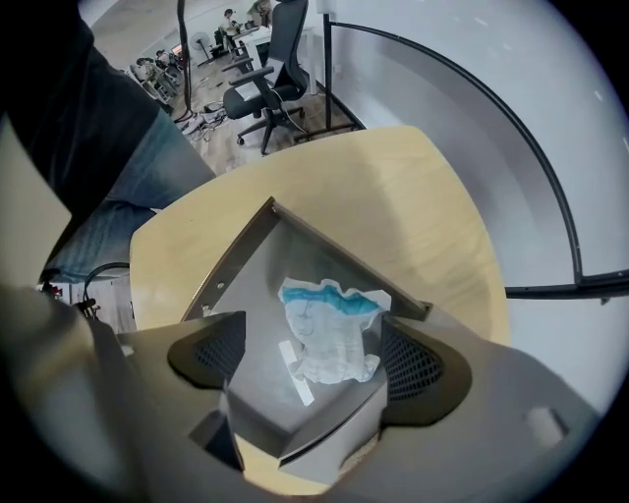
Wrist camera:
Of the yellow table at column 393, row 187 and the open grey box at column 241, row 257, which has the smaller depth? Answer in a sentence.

Weighing the yellow table at column 393, row 187 against the open grey box at column 241, row 257 for camera distance, the nearer is the open grey box.

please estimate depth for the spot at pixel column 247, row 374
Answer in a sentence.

The spot at pixel column 247, row 374 sits 131 millimetres from the camera.

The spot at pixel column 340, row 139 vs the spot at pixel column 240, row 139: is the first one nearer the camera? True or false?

true

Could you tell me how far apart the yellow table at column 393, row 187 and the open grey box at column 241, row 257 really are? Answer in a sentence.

Between the yellow table at column 393, row 187 and the open grey box at column 241, row 257, the distance is 202 millimetres.

